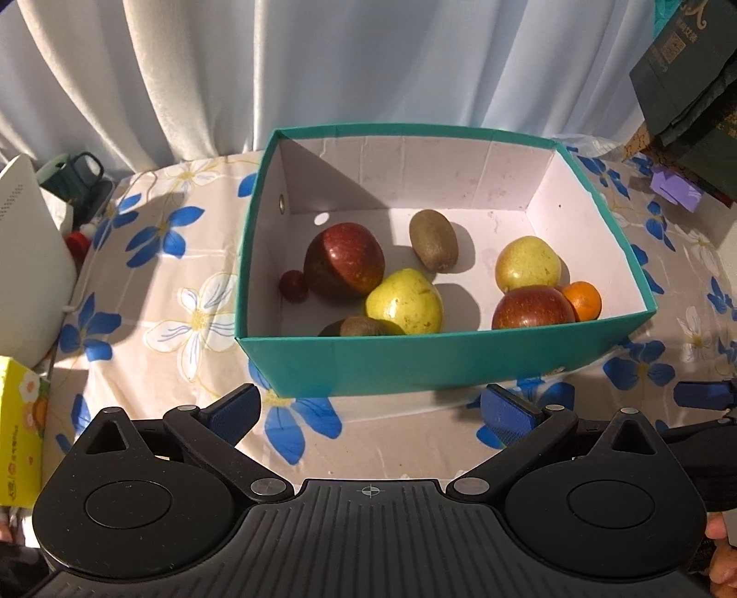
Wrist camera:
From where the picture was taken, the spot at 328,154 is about 0.298m away.
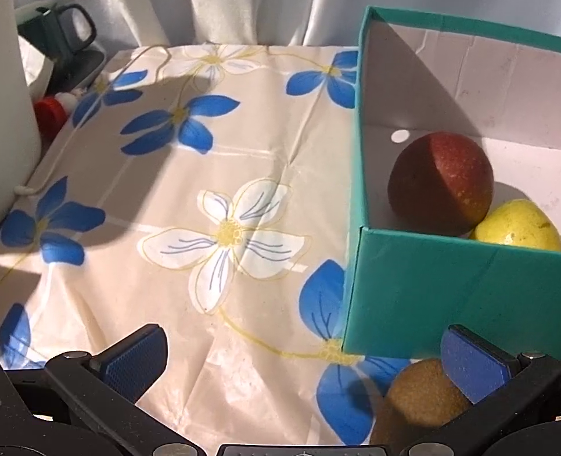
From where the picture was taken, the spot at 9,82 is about 0.302m away.
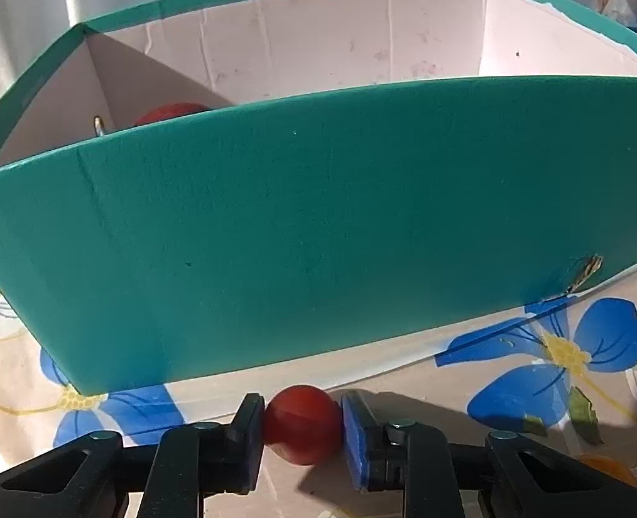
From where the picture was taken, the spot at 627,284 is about 0.199m away.
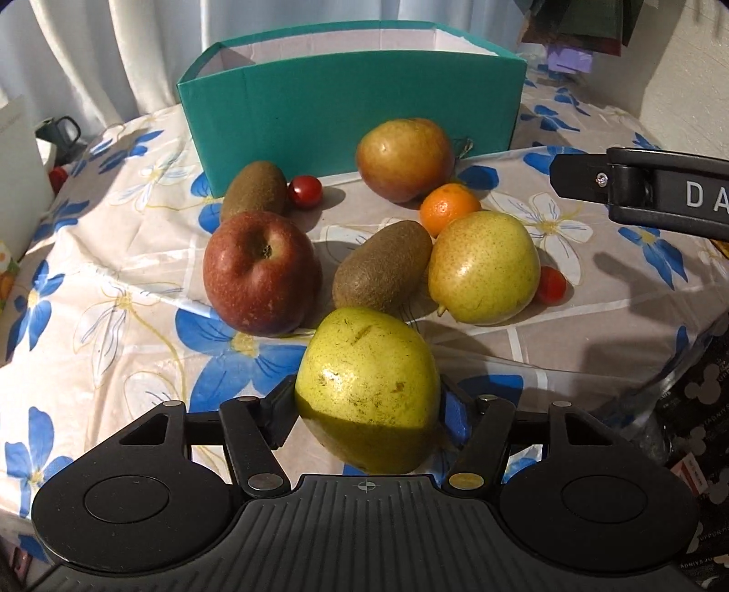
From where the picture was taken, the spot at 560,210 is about 0.255m away.
